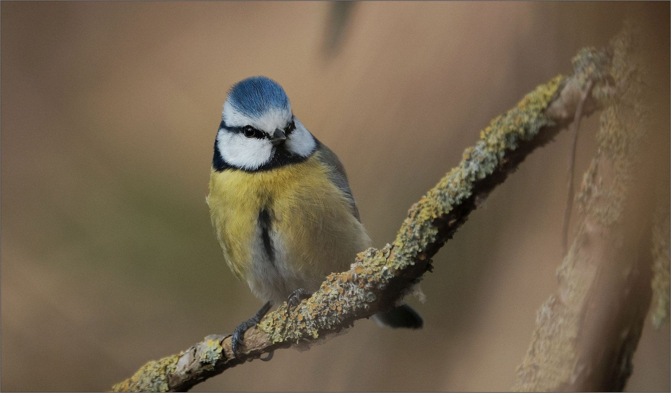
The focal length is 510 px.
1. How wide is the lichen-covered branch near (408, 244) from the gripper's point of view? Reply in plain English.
1.6 centimeters or so.
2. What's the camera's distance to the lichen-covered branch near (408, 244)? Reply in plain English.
Looks like 15.7 centimeters.
